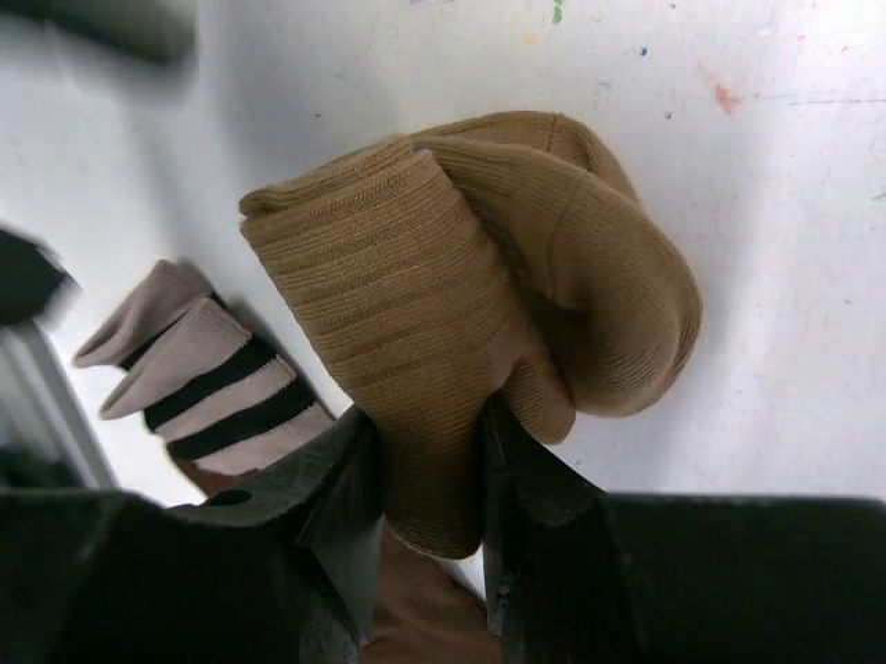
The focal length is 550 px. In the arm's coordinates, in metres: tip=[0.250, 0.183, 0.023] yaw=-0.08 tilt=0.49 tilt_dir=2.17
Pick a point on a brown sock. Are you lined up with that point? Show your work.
Brown sock: pixel (395, 282)
Going straight down, the gripper lands at: (451, 370)
Offset right in the picture ≈ 0.002 m
Offset up in the picture ≈ 0.046 m
Picture right, in the arm's axes = (cos(yaw), sin(yaw)) = (cos(-0.08), sin(-0.08)) = (0.997, -0.080)
Picture up, in the arm's axes = (-sin(yaw), cos(yaw)) = (0.080, 0.997)
Move = offset right × picture right + offset up × picture up = 0.002 × (0.997, -0.080) + 0.046 × (0.080, 0.997) = (0.006, 0.046) m
New position = tip + move = (0.250, 0.183) + (0.006, 0.046) = (0.256, 0.229) m
Length of the move = √(0.006² + 0.046²) = 0.046 m
Lined up (within 0.02 m)? 0.046 ≥ 0.02, so no
